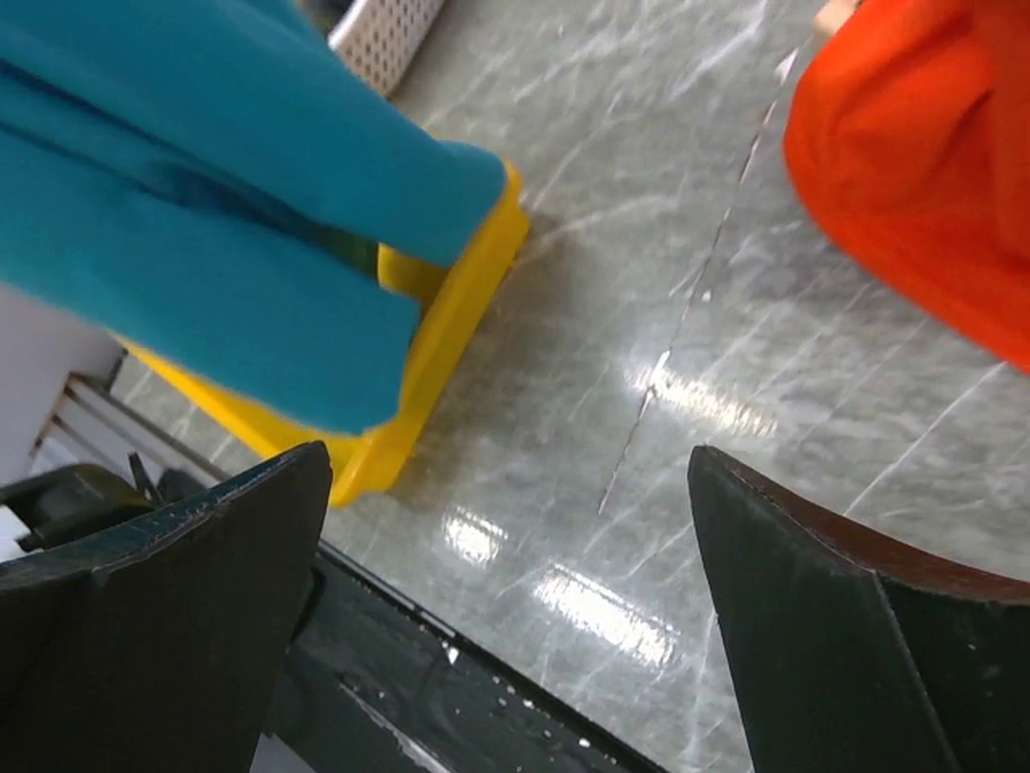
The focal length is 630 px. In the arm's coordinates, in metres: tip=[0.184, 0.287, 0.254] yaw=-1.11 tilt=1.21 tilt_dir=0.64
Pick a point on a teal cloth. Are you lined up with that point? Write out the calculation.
Teal cloth: at (190, 140)
Spot straight below the gripper: (708, 528)
Offset right in the picture ≈ -0.130 m
Offset up in the picture ≈ 0.127 m
Picture right, in the arm's axes = (cos(yaw), sin(yaw)) = (cos(-1.11), sin(-1.11)) = (0.445, -0.896)
Picture up, in the arm's axes = (-sin(yaw), cos(yaw)) = (0.896, 0.445)
Move = offset right × picture right + offset up × picture up = -0.130 × (0.445, -0.896) + 0.127 × (0.896, 0.445) = (0.056, 0.173) m
Goal = tip + move = (0.184, 0.287) + (0.056, 0.173) = (0.240, 0.460) m
Length of the move = √(0.056² + 0.173²) = 0.182 m
Lined up (within 0.02 m)? 0.182 ≥ 0.02, so no
